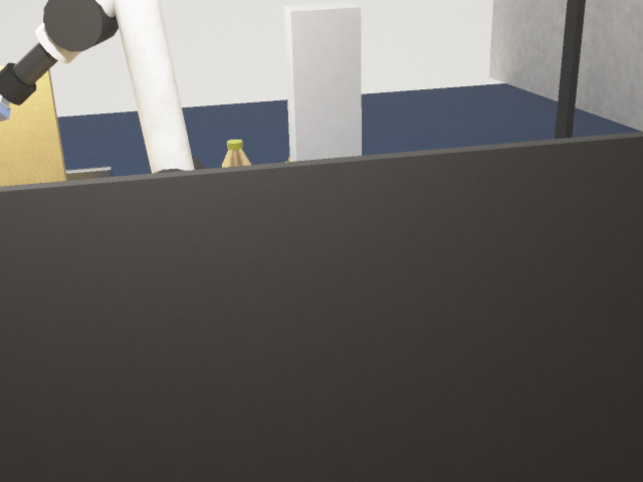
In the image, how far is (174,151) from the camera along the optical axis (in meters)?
1.236

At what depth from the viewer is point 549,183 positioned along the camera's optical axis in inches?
38.14

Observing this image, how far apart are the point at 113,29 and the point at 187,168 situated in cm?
24.7

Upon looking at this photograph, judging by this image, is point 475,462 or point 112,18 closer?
point 475,462

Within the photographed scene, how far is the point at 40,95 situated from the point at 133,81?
161.4 cm

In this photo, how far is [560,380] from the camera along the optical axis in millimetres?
1087

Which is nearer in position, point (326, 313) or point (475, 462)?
point (326, 313)

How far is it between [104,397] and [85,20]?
566 millimetres

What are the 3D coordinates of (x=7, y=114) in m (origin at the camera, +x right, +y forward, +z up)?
(-0.497, 1.209, 0.200)

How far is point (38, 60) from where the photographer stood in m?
1.205

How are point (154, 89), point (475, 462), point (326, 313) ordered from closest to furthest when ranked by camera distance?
point (326, 313) < point (475, 462) < point (154, 89)

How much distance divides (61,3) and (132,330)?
533 mm

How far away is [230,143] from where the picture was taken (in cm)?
150.0

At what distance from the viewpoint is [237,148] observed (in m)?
1.502

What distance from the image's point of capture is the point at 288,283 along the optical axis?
951mm

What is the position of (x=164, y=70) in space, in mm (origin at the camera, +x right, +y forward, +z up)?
(-244, 1194, 264)

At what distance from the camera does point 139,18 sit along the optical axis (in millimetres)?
1154

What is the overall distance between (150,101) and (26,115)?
1.660 metres

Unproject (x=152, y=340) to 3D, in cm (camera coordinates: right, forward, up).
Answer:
(-20.8, 94.5, -12.3)

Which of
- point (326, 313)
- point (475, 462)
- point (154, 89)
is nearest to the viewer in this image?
point (326, 313)

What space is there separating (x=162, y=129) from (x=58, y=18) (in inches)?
8.79

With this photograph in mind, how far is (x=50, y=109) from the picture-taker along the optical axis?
2.670 meters
